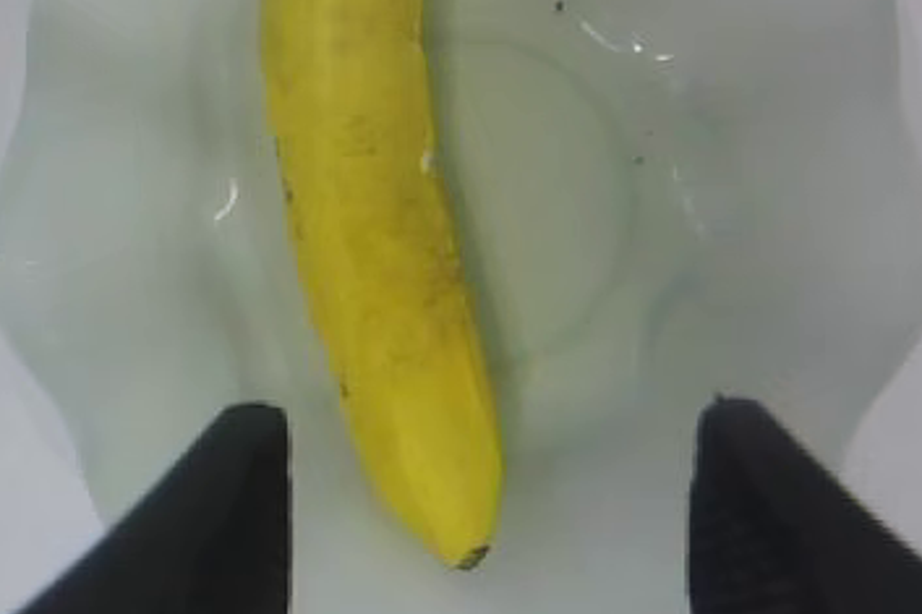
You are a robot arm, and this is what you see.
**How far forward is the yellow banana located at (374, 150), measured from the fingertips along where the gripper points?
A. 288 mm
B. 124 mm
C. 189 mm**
C

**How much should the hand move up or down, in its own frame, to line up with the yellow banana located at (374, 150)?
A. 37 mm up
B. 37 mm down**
B

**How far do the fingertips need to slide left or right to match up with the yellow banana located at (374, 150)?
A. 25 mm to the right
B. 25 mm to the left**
B

